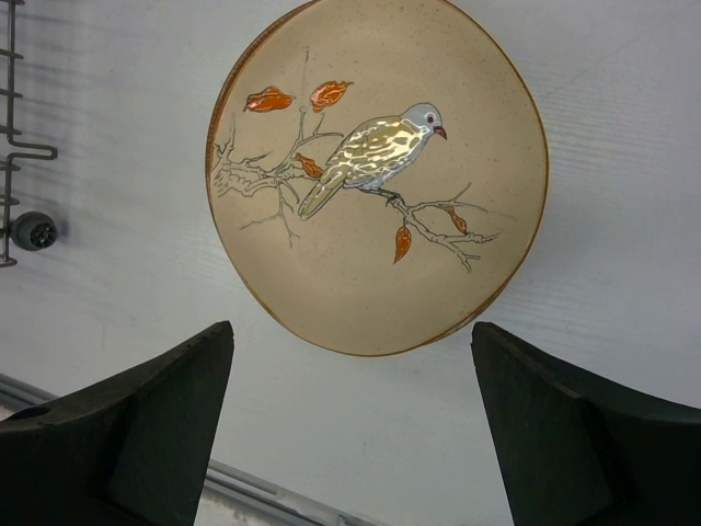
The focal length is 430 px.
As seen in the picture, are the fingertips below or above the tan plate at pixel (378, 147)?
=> below
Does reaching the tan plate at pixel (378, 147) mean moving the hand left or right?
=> right
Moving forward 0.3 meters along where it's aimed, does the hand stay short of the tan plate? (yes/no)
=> no
